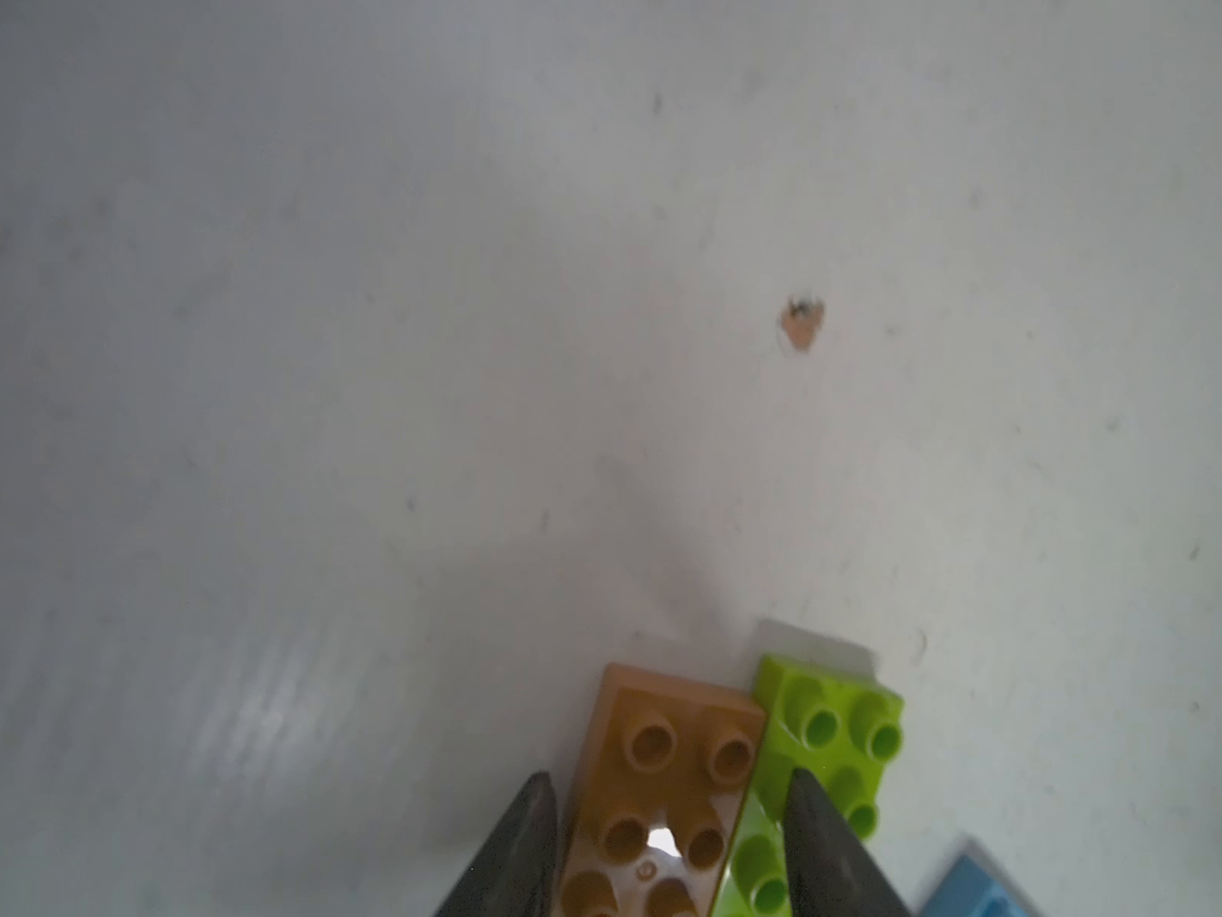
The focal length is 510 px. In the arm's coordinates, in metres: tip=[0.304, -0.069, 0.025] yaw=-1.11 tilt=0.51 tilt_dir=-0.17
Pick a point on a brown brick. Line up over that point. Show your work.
Brown brick: pixel (661, 762)
Where the gripper would land: (639, 777)
Gap right in the image ~ 0.004 m
Gap up in the image ~ 0.003 m
Image right, in the arm's axes = (cos(yaw), sin(yaw)) = (cos(-1.11), sin(-1.11)) = (0.445, -0.896)
Image up, in the arm's axes = (-sin(yaw), cos(yaw)) = (0.896, 0.445)
Move = gap right * image right + gap up * image up = 0.004 * (0.445, -0.896) + 0.003 * (0.896, 0.445) = (0.004, -0.002) m
New position = tip + move = (0.304, -0.069) + (0.004, -0.002) = (0.308, -0.071) m
Distance to move = sqrt(0.004**2 + (-0.002)**2) = 0.004 m
Lined up already (within 0.02 m)? 0.004 < 0.02, so yes
